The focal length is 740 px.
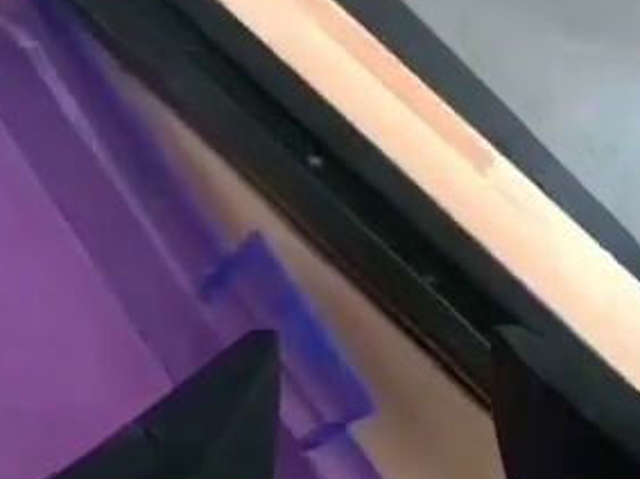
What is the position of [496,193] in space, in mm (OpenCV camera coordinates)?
(36, -10, 150)

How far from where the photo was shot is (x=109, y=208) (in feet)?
0.473

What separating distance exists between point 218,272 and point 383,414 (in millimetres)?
42

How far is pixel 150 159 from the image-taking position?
14.5 cm

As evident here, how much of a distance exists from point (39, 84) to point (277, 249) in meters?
0.058

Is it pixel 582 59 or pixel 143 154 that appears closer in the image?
pixel 143 154

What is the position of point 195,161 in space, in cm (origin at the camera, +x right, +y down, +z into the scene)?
(-2.5, -1.6, 14.6)

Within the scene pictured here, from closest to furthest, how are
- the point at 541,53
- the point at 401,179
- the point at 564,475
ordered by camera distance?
the point at 564,475, the point at 401,179, the point at 541,53

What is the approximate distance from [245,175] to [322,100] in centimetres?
2.1

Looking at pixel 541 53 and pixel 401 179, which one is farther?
pixel 541 53

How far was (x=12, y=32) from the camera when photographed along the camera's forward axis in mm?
145

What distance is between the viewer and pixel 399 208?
0.136 metres

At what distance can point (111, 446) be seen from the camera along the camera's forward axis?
6.9 cm

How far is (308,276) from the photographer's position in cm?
14.6

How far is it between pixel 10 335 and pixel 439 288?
82 millimetres

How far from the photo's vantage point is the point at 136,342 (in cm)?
14.2

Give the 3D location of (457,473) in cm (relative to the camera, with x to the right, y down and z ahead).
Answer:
(2.7, 4.5, 14.2)

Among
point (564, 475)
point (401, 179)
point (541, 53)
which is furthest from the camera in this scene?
point (541, 53)

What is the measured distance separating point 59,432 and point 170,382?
0.022 m

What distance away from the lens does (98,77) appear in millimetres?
145

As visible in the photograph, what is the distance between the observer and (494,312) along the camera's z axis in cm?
13.3

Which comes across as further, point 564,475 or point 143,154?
point 143,154

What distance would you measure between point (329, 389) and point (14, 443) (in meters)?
0.060
